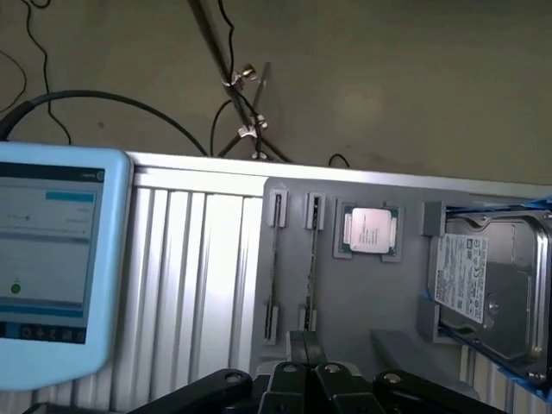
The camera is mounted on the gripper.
For this image, determine the depth of the spot at pixel (442,90). A rough figure will do.
Answer:
about 119 cm
I'm wondering how far the spot at pixel (187,20) is from the spot at pixel (327,134). A rough figure will do.
Answer:
about 66 cm
Guess how far the spot at pixel (327,134) is from the lens. A rough figure will do.
Answer:
about 119 cm
